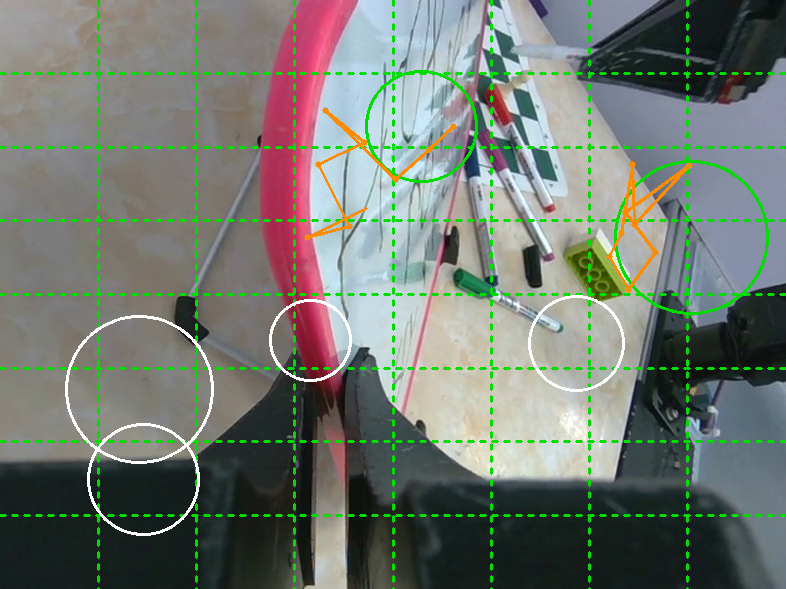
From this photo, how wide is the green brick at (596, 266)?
1.8 inches

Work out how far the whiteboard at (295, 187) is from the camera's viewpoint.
3.0 inches

